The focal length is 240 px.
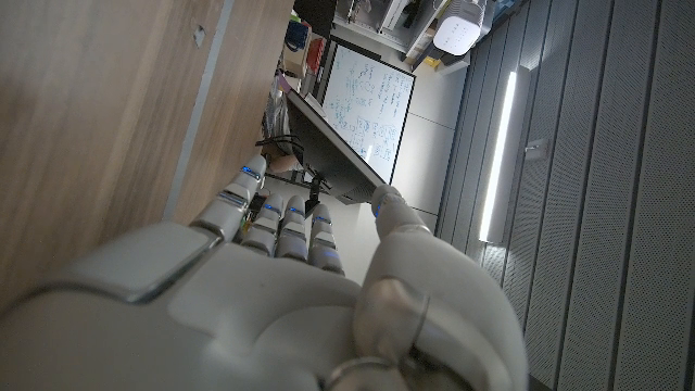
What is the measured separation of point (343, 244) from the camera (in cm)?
220.2

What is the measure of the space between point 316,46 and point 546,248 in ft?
5.28

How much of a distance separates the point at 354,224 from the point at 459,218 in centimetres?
92.7

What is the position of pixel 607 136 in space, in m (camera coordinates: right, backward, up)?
(1.346, -1.224, 0.306)

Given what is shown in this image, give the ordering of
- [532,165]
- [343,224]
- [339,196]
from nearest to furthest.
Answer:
[339,196] → [532,165] → [343,224]

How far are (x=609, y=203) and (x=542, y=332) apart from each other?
688 millimetres

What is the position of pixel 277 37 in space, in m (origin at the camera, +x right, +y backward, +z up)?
(-0.122, -0.449, 0.282)

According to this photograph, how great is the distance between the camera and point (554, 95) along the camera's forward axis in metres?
1.56

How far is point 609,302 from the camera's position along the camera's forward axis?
1.06 m

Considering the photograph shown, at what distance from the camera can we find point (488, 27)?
2.06 m

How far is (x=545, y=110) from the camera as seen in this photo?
1587 millimetres

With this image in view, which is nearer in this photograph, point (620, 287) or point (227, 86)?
point (227, 86)

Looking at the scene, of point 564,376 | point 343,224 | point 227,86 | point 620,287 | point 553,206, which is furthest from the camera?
point 343,224

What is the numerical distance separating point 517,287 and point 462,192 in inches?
34.90

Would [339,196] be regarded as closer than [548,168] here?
Yes

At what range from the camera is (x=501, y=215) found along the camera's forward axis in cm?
167.4

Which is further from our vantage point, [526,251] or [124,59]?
[526,251]

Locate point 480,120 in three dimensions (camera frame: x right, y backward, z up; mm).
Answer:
(1243, -2173, 679)

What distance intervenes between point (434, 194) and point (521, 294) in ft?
3.75

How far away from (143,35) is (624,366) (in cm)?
167.1

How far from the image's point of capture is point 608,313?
1.06 meters

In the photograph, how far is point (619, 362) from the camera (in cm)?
99.3

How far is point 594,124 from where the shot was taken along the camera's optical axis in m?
1.29
